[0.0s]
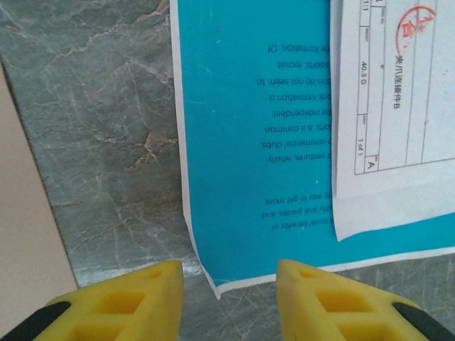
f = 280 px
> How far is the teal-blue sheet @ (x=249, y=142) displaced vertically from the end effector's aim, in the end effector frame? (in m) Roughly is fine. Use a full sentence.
In the tool frame, the up-or-down offset from the tool line to the teal-blue sheet @ (x=249, y=142) is 0.03 metres up.
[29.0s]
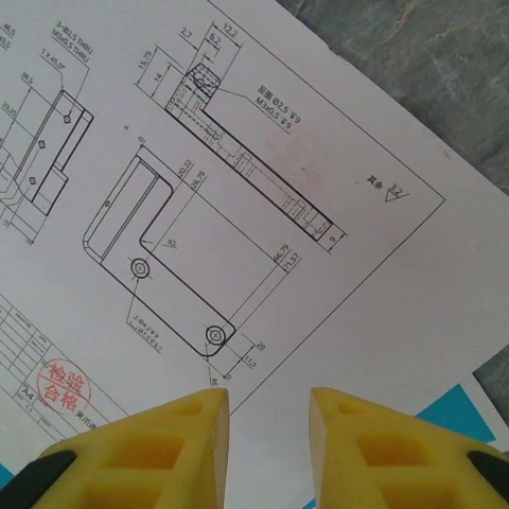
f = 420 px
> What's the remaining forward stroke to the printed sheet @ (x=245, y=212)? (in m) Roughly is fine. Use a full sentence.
The forward distance from the fingertips along the gripper's pointing direction to the printed sheet @ (x=245, y=212) is 0.06 metres.
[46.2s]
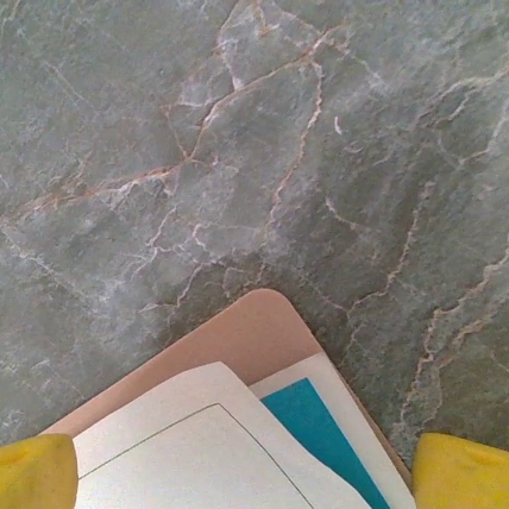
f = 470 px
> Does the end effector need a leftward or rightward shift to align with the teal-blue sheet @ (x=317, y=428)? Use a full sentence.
The side of the gripper that the teal-blue sheet @ (x=317, y=428) is on is the right.
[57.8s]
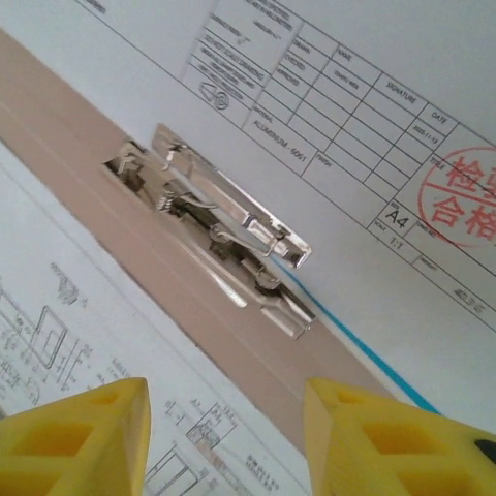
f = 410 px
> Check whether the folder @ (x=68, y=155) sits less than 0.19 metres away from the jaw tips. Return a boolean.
true
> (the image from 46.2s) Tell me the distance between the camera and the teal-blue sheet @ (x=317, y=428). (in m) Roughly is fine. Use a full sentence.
The distance from the camera to the teal-blue sheet @ (x=317, y=428) comes out to 0.10 metres.
